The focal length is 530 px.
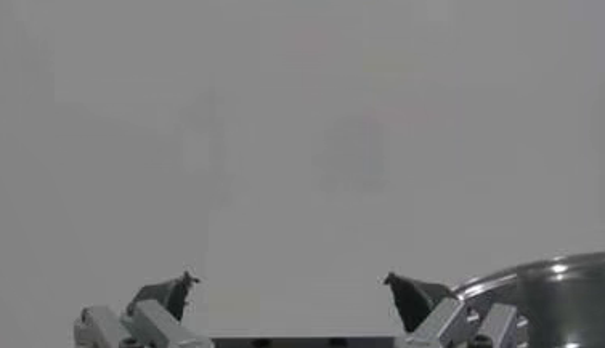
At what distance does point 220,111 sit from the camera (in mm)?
582

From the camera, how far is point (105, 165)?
1.860 ft

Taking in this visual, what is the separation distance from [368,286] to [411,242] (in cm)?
7.2

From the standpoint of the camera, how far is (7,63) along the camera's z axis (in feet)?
1.764

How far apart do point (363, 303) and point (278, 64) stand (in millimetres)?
295

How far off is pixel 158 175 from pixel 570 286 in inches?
16.16

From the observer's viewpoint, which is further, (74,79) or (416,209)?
(416,209)

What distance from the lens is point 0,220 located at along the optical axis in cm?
55.4

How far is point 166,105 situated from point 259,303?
251mm

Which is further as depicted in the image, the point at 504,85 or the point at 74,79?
the point at 504,85

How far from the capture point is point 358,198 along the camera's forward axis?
2.025 ft

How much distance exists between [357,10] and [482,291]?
33.1 cm

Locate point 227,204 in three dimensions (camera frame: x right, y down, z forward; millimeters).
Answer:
(-86, 34, 594)

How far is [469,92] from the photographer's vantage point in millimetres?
625

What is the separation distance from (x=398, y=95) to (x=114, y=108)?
31.9cm

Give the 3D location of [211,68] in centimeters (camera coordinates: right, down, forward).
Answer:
(-10.2, -11.7, 57.5)

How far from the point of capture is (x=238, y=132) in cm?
58.7

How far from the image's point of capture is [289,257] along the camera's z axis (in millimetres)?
612

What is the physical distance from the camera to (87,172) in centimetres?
56.4

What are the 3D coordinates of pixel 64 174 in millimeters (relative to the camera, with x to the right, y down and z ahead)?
(-261, 0, 560)
